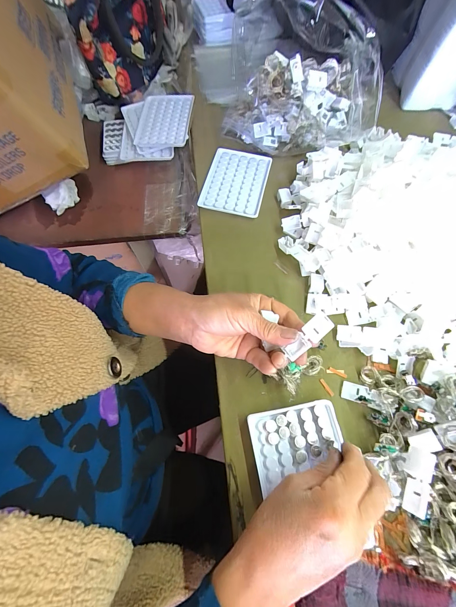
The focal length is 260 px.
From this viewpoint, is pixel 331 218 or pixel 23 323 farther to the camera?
pixel 331 218

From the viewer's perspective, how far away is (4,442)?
0.609 ft

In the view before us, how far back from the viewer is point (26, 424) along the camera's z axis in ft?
0.66

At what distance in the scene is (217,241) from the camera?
37.5 cm

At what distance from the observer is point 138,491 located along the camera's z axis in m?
0.33

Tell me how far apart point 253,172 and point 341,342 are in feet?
0.97

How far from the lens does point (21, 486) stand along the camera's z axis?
184mm

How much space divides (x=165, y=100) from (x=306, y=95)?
0.919ft

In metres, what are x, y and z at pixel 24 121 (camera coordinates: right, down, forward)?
(-0.249, -0.223, 0.314)

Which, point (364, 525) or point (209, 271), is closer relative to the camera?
point (364, 525)

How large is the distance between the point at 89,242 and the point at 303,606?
0.52 meters

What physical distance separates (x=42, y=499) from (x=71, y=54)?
0.62m

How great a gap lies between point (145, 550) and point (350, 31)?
0.72 metres

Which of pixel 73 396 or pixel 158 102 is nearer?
pixel 73 396

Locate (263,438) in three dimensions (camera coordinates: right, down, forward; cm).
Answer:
(3.7, 14.2, 27.0)

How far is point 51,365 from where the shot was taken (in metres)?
0.23

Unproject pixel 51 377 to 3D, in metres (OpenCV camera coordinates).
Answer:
(-0.156, 0.065, 0.226)

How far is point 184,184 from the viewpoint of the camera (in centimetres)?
46.3

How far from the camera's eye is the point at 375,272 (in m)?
0.33

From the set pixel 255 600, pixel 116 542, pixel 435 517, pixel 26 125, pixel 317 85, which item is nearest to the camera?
pixel 255 600

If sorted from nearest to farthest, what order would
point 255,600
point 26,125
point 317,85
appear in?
point 255,600, point 26,125, point 317,85

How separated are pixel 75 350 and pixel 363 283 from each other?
0.34 meters

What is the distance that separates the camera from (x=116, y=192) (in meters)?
0.47
